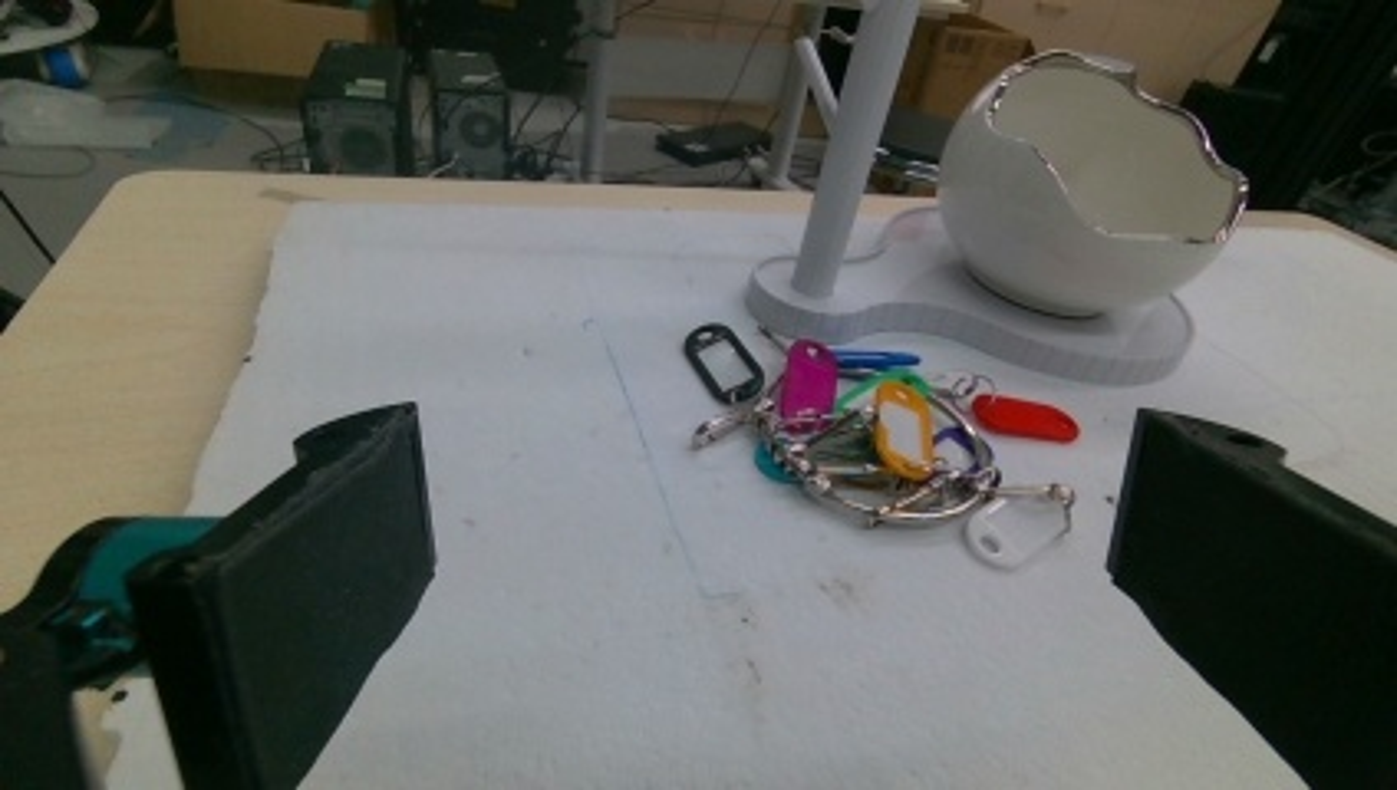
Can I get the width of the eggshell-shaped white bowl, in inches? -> 4.9 inches.
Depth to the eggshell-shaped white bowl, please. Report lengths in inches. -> 11.9 inches.
